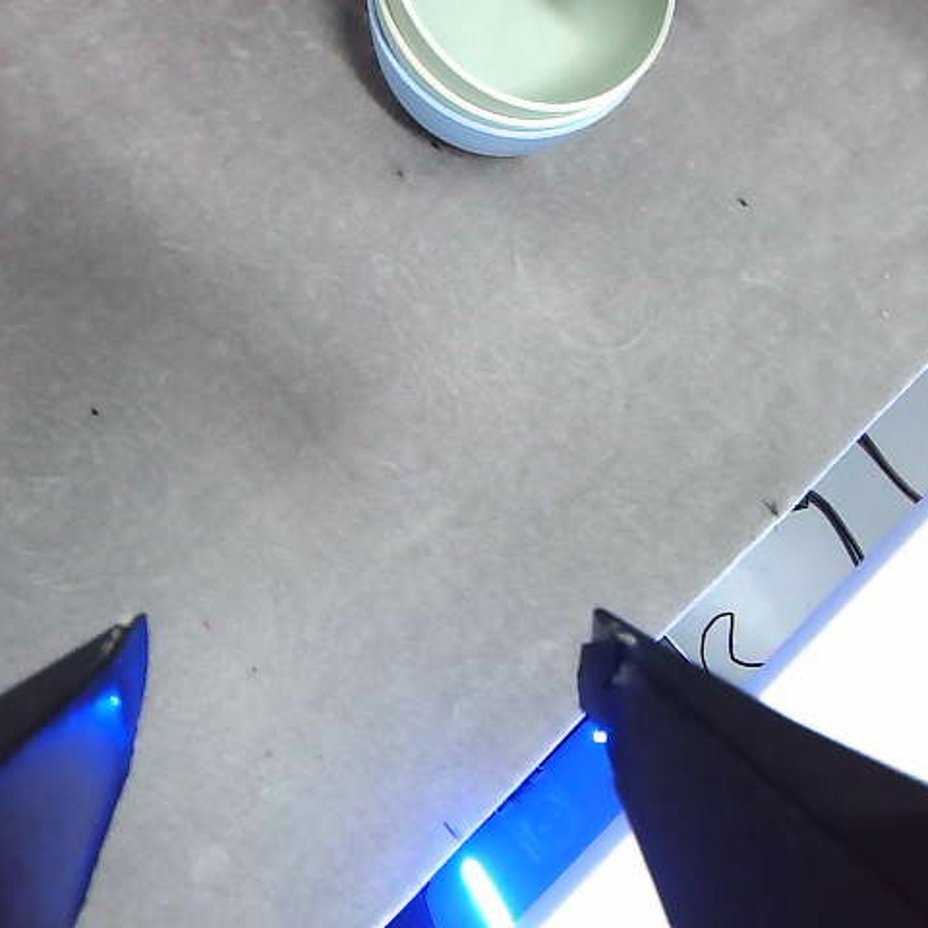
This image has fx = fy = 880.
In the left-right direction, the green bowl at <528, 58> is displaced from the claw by 83 millimeters to the right.
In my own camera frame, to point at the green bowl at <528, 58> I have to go up.
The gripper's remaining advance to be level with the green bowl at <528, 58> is 387 millimeters.
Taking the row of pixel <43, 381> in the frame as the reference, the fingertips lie below it.
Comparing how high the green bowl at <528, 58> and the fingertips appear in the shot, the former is higher.
